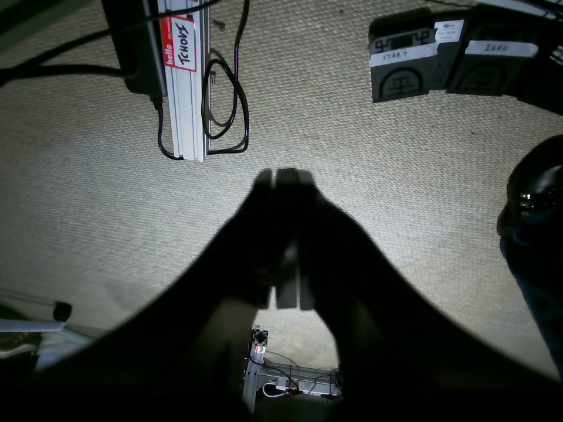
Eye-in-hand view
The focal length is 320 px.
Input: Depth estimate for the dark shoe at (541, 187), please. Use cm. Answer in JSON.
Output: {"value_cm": 60.0}
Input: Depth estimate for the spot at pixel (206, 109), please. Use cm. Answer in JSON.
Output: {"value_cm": 59.5}
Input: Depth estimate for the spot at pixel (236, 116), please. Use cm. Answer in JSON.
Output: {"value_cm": 63.2}
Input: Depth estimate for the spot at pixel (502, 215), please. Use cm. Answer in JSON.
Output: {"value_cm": 73.0}
